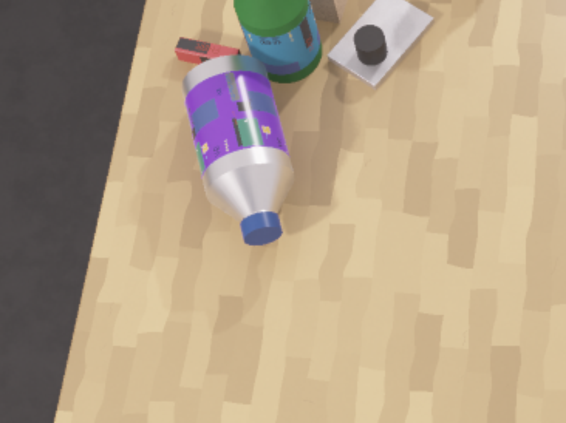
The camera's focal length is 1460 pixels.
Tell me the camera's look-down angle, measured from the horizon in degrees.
64
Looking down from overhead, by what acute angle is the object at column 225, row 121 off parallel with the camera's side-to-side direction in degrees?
77
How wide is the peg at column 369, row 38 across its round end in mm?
25
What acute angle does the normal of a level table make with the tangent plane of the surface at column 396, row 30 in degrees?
90
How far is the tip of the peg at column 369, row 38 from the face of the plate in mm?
23
